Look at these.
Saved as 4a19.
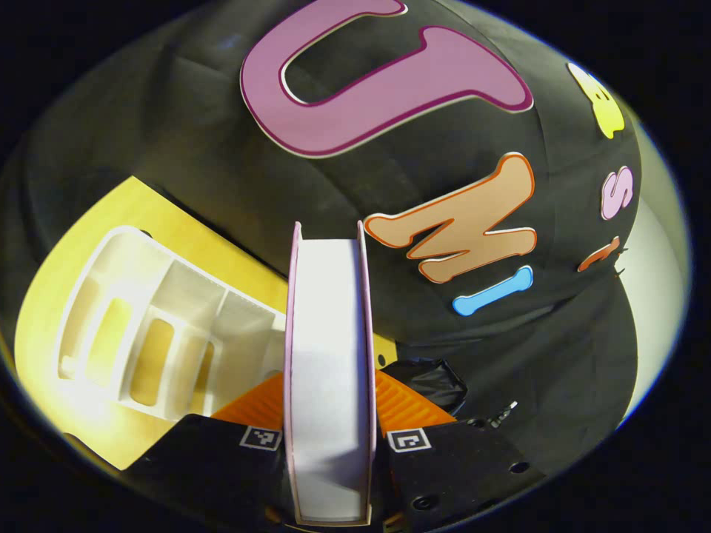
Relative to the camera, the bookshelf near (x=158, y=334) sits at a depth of 30 centimeters.
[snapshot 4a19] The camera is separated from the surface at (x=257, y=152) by 32 centimeters.
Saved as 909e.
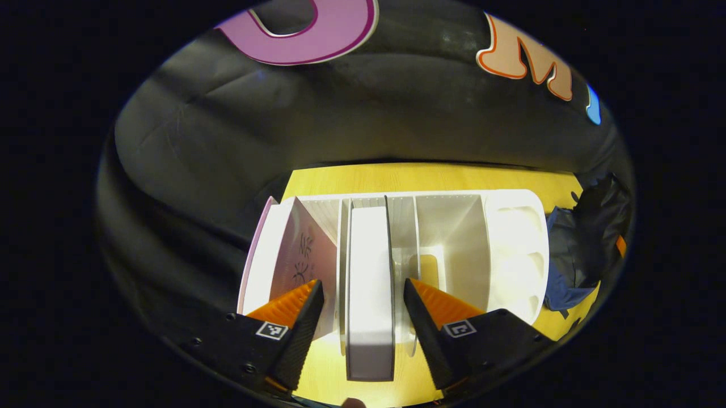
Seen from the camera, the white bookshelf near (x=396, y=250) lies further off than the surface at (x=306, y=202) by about 12 centimeters.
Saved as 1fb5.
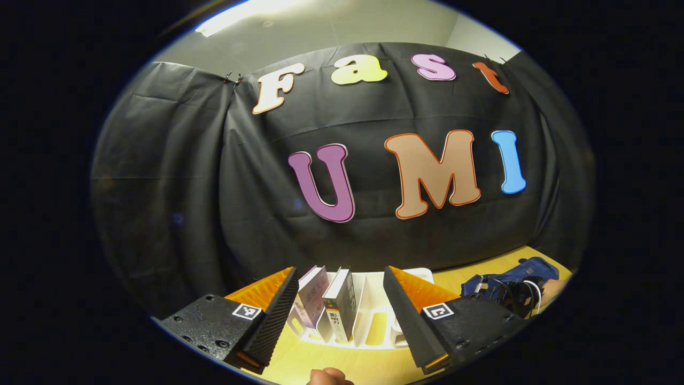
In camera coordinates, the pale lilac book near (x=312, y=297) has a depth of 35 centimeters.
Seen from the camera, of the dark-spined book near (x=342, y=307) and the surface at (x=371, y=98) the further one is the surface at (x=371, y=98).
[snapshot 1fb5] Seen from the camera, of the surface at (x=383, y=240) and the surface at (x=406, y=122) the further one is the surface at (x=383, y=240).
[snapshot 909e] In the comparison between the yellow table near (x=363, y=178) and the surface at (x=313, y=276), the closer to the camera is the surface at (x=313, y=276).
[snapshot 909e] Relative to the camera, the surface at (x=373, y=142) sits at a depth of 40 centimeters.
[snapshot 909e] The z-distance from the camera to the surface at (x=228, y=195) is 41 centimeters.
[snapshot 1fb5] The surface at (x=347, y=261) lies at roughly 69 centimeters from the camera.
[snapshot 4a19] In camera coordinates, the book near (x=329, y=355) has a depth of 10 centimeters.
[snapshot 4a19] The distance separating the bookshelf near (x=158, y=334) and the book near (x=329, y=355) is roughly 40 centimeters.
